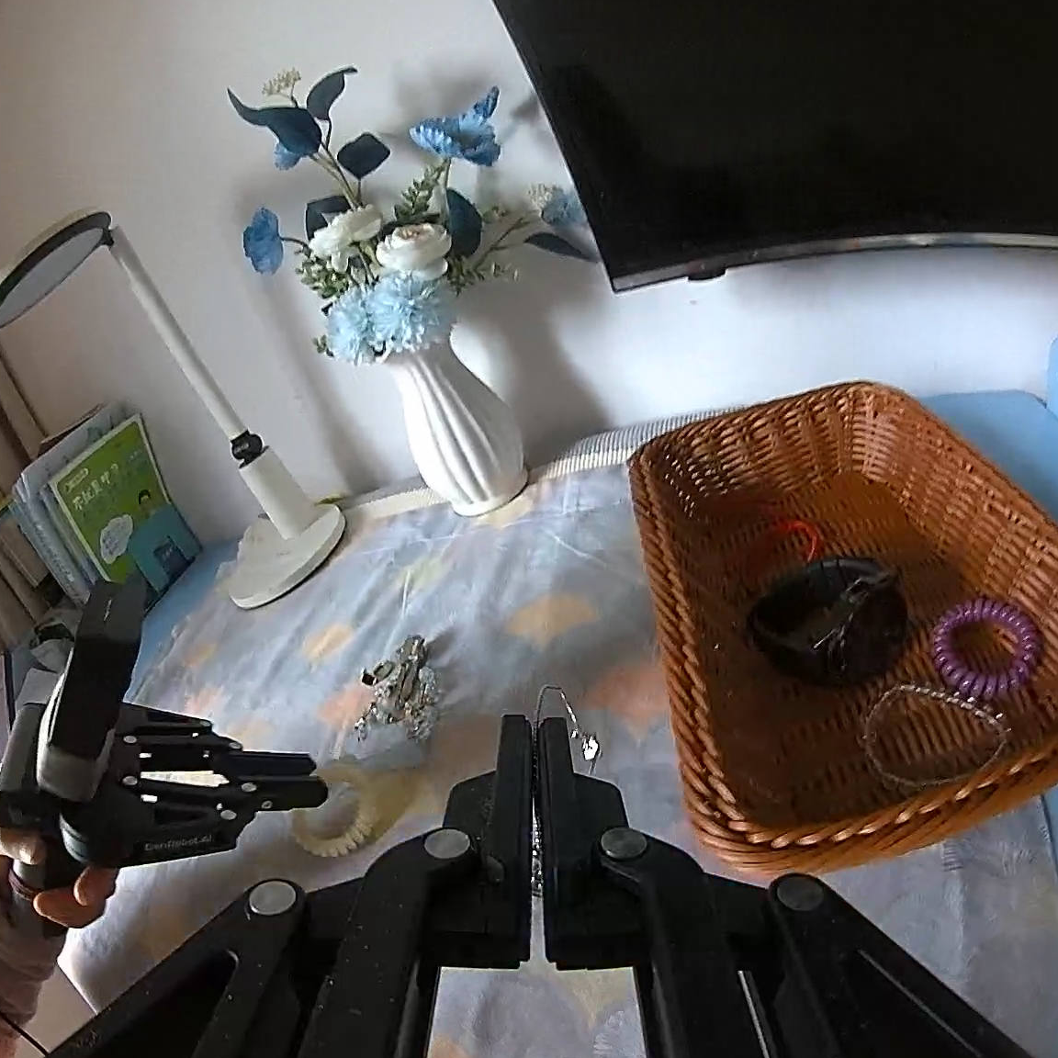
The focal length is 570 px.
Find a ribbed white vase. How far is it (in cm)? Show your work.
Position in the image: (463, 429)
Endpoints: (408, 442), (512, 410)
Size in the image = sqrt((512 - 408)^2 + (442 - 410)^2) = 109 px
True size ≈ 9.2 cm
Depth = focal length * true size / size in the image = 570 * 9.2 / 109 = 48.1 cm
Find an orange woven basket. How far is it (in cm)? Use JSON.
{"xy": [784, 789], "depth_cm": 19.6}
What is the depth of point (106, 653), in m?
0.17
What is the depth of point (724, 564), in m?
0.30
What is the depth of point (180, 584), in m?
0.72
